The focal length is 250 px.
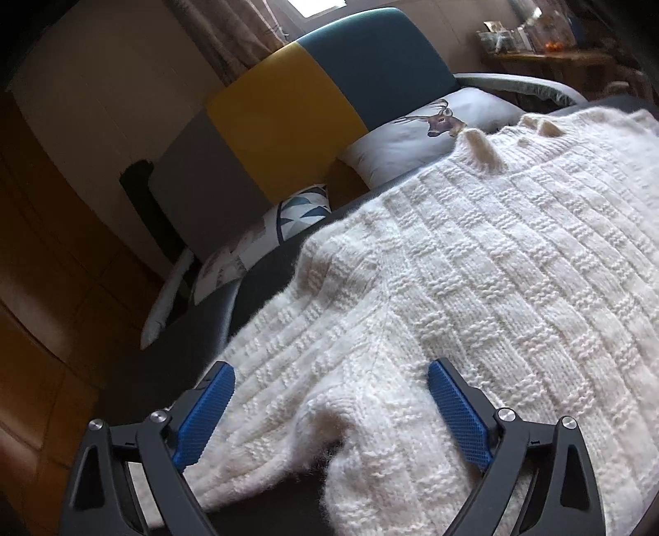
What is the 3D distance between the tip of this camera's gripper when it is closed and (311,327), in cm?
3.5

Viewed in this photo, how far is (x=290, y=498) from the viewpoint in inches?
4.13

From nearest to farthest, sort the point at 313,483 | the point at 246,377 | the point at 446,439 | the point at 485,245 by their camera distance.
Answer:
the point at 446,439 < the point at 313,483 < the point at 485,245 < the point at 246,377

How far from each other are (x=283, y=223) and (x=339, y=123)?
362 mm

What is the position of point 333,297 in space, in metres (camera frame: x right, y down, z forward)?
(0.003, 0.007, 0.169)

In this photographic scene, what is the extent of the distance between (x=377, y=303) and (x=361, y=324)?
0.016m

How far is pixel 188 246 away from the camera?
85.0 cm

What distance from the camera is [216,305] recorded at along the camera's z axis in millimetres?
314

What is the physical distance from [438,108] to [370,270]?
602 millimetres

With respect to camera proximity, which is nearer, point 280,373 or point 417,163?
point 280,373

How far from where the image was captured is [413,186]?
0.195 meters

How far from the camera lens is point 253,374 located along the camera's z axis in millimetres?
158

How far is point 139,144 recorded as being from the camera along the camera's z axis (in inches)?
29.52

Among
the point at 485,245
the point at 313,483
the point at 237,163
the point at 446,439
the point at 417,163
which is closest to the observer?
the point at 446,439

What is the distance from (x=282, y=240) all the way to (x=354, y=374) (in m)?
0.479

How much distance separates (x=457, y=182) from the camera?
174 millimetres

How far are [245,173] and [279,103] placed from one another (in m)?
0.250

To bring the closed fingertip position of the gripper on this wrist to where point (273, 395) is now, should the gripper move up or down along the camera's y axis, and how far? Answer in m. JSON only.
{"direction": "down", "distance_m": 0.030}

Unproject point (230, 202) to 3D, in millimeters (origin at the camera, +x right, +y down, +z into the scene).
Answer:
(-328, -280, 768)

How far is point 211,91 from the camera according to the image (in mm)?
690

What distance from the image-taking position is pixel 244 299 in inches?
11.12

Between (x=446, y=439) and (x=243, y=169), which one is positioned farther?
(x=243, y=169)

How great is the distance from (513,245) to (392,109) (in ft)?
2.323

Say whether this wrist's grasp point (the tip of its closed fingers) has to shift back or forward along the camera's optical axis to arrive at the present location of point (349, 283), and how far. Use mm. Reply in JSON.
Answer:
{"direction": "forward", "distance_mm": 36}

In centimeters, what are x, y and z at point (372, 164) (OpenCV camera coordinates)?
(10.3, -28.9, 54.5)

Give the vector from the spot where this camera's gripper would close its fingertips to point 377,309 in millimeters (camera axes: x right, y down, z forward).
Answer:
(28, -22, 14)

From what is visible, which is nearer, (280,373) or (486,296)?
(486,296)
